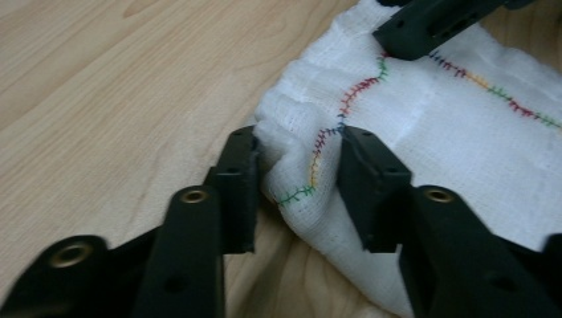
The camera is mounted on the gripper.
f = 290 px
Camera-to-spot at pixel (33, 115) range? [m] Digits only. 0.11
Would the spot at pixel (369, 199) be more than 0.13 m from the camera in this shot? no
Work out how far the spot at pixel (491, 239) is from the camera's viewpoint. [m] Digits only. 0.06
